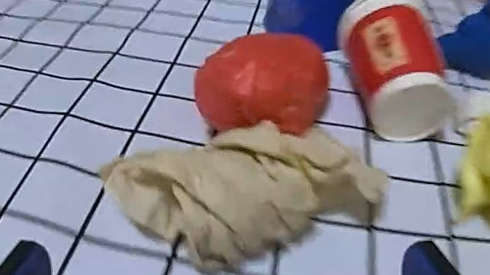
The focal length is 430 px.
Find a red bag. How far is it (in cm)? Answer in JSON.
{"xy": [264, 82], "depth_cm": 20.1}
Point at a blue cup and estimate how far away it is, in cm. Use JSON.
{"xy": [306, 3], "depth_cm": 30.9}
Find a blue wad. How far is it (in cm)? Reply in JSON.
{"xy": [479, 41], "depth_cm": 30.2}
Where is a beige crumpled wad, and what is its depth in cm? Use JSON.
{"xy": [236, 190], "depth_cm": 17.1}
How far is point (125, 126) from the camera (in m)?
0.250
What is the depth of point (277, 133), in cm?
19.5
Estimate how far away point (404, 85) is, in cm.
21.8
